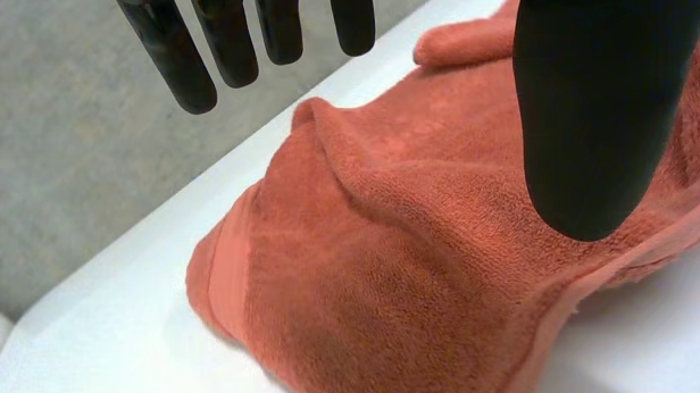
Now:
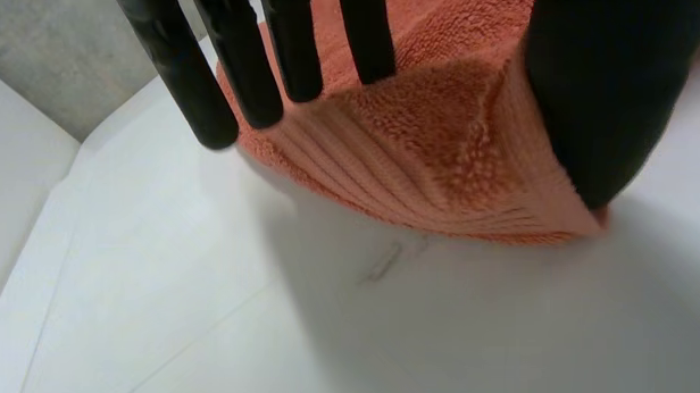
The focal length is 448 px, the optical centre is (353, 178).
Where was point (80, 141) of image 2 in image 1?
[14, 321]
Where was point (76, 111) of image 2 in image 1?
[14, 292]
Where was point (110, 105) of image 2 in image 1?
[49, 283]
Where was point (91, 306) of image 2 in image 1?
out of view
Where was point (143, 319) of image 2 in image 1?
out of view
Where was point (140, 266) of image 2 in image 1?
out of view
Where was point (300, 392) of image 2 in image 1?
out of view
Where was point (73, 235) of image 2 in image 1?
out of view
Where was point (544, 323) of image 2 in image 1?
out of view
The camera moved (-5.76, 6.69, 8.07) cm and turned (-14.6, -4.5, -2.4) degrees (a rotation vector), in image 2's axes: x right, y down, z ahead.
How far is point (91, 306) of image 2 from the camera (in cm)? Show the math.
In image 1: out of view, so can't triangulate
Depth ≈ 23.5 cm
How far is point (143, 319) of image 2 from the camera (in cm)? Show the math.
In image 1: out of view, so can't triangulate
Depth ≈ 19.8 cm
